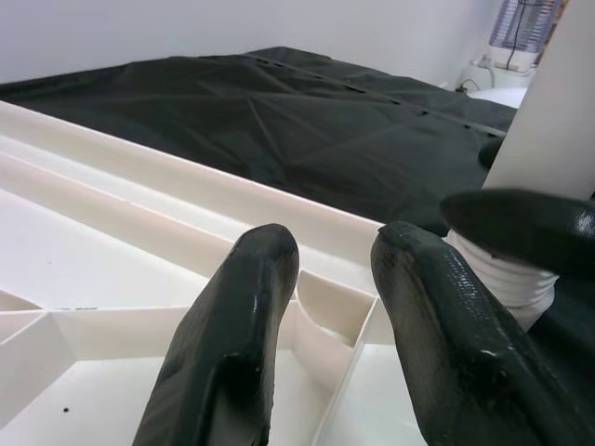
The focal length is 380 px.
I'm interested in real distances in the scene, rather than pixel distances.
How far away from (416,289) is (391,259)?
0.052 ft

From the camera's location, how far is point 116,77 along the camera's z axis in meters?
0.506

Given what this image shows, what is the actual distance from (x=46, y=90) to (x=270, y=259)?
0.473 meters

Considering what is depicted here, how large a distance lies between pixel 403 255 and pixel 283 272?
2.6 cm

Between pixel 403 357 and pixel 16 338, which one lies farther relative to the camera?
pixel 16 338

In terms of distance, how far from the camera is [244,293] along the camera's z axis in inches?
2.60

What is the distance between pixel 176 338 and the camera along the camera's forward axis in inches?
2.59

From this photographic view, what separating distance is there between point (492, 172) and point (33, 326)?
0.206 metres

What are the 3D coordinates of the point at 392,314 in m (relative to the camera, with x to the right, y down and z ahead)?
(0.021, 0.021, 0.087)

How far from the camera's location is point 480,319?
0.060 meters

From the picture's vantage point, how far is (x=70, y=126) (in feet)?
0.827

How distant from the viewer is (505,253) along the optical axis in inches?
6.55

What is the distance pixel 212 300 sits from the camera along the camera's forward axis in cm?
6.5

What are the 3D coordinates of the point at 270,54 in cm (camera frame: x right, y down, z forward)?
(-6.5, -34.5, 77.9)

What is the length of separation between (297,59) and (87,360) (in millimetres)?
769

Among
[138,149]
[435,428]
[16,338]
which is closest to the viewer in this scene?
[435,428]

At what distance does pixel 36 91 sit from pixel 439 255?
491mm

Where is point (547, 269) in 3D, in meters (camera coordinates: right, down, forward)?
(0.103, 0.020, 0.158)

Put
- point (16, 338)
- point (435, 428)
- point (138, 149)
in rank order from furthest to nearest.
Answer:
point (138, 149)
point (16, 338)
point (435, 428)

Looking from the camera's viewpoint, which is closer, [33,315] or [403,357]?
[403,357]

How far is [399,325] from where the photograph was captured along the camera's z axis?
0.082 m

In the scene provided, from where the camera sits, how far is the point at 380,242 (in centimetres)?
9.4
